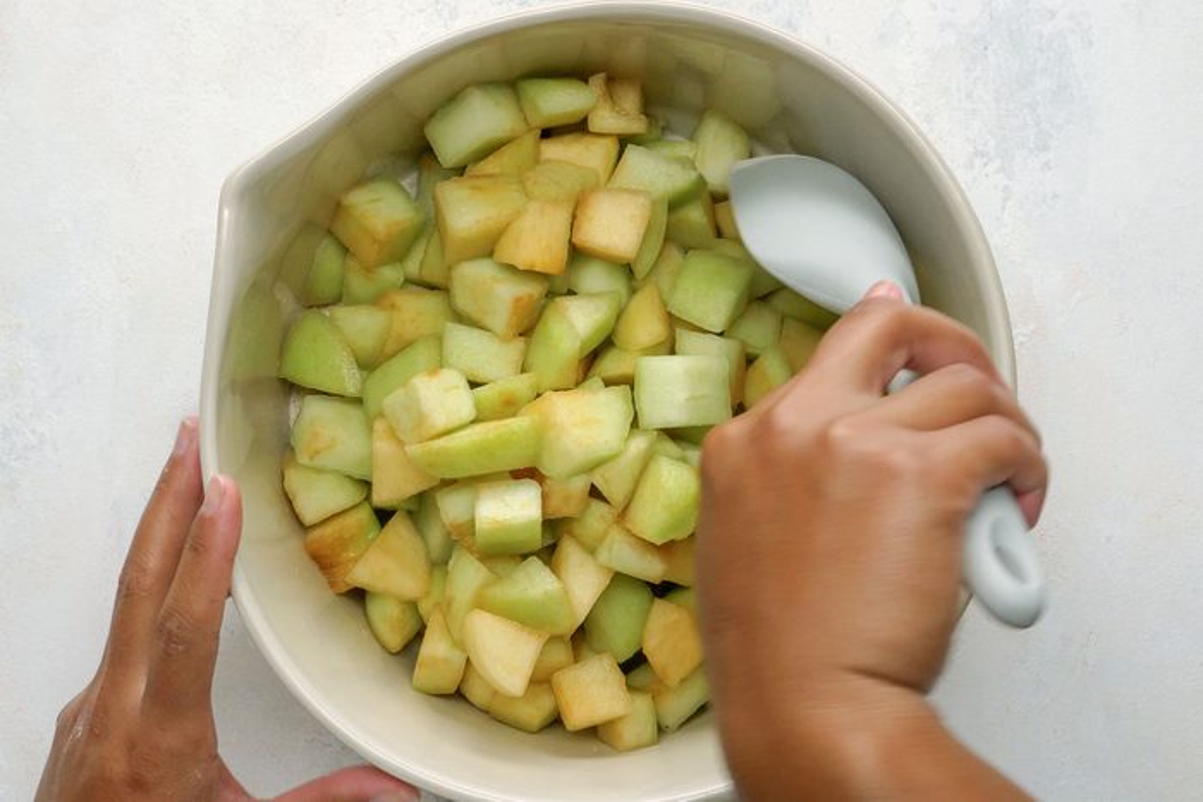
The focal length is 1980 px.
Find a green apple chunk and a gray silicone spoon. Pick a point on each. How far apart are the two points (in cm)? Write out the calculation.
Green apple chunk: at (480, 449), depth ~ 63.5 cm
Gray silicone spoon: at (837, 273), depth ~ 63.0 cm
Difference in the image plane ~ 12.7 cm
Depth difference = 63.5 - 63.0 = 0.5 cm
Straight-line distance = sqrt(difference in the image plane**2 + depth difference**2) = sqrt(12.7**2 + 0.5**2) = 12.7 cm
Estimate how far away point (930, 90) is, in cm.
68.1
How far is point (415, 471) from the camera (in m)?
0.65
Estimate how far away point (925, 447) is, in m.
0.51
